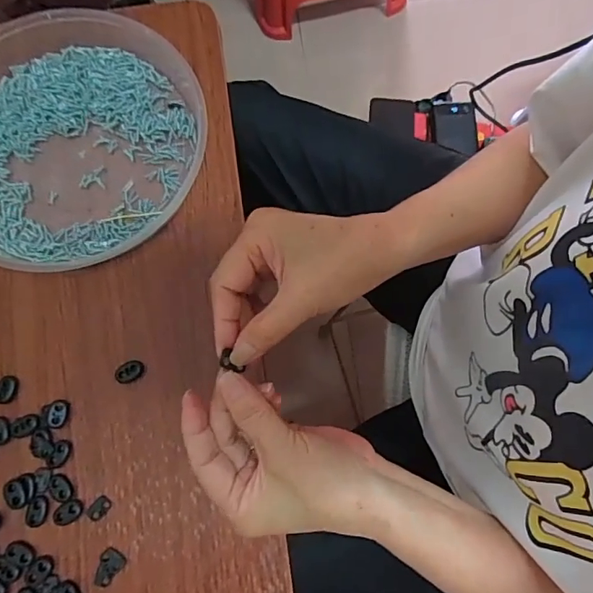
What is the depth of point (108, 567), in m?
0.352
